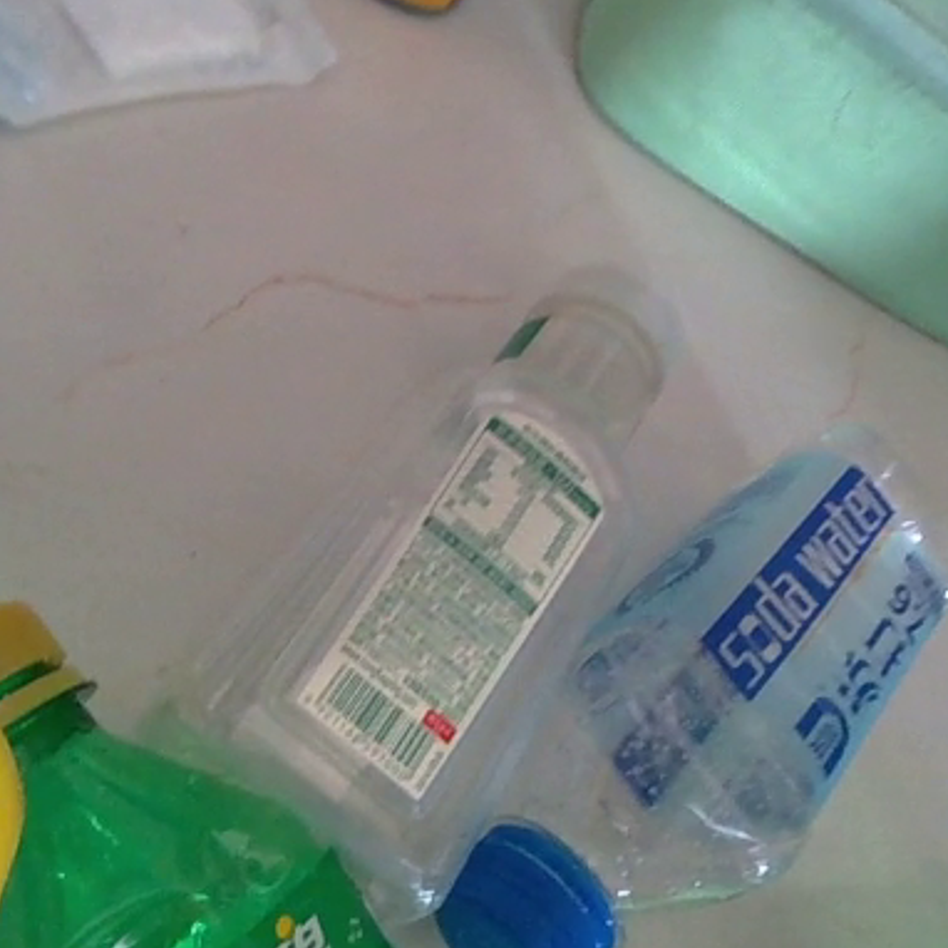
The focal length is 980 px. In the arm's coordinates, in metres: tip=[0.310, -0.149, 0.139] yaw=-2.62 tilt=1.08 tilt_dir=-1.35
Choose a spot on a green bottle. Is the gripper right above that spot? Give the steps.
Green bottle: pixel (162, 879)
Spot straight below the gripper: (276, 848)
Error right in the image ~ -0.016 m
Error up in the image ~ -0.005 m
Image right, in the arm's axes = (cos(yaw), sin(yaw)) = (cos(-2.62), sin(-2.62)) = (-0.867, -0.498)
Image up, in the arm's axes = (-sin(yaw), cos(yaw)) = (0.498, -0.867)
Move = error right * image right + error up * image up = -0.016 * (-0.867, -0.498) + (-0.005) * (0.498, -0.867) = (0.011, 0.012) m
Goal = tip + move = (0.310, -0.149) + (0.011, 0.012) = (0.321, -0.137) m
Length of the move = sqrt(0.011**2 + 0.012**2) = 0.016 m
Lined up (within 0.02 m)? 0.016 < 0.02, so yes
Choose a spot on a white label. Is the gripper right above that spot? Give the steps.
White label: pixel (460, 594)
Spot straight below the gripper: (276, 848)
Error right in the image ~ 0.027 m
Error up in the image ~ 0.042 m
Image right, in the arm's axes = (cos(yaw), sin(yaw)) = (cos(-2.62), sin(-2.62)) = (-0.867, -0.498)
Image up, in the arm's axes = (-sin(yaw), cos(yaw)) = (0.498, -0.867)
Move = error right * image right + error up * image up = 0.027 * (-0.867, -0.498) + 0.042 * (0.498, -0.867) = (-0.002, -0.050) m
Goal = tip + move = (0.310, -0.149) + (-0.002, -0.050) = (0.308, -0.199) m
Length of the move = sqrt((-0.002)**2 + (-0.050)**2) = 0.050 m
Lined up (within 0.02 m)? 0.050 >= 0.02, so no
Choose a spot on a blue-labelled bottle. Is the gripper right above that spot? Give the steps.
Blue-labelled bottle: pixel (728, 688)
Spot straight below the gripper: (276, 848)
Error right in the image ~ 0.088 m
Error up in the image ~ 0.033 m
Image right, in the arm's axes = (cos(yaw), sin(yaw)) = (cos(-2.62), sin(-2.62)) = (-0.867, -0.498)
Image up, in the arm's axes = (-sin(yaw), cos(yaw)) = (0.498, -0.867)
Move = error right * image right + error up * image up = 0.088 * (-0.867, -0.498) + 0.033 * (0.498, -0.867) = (-0.060, -0.072) m
Goal = tip + move = (0.310, -0.149) + (-0.060, -0.072) = (0.250, -0.221) m
Length of the move = sqrt((-0.060)**2 + (-0.072)**2) = 0.094 m
Lined up (within 0.02 m)? 0.094 >= 0.02, so no
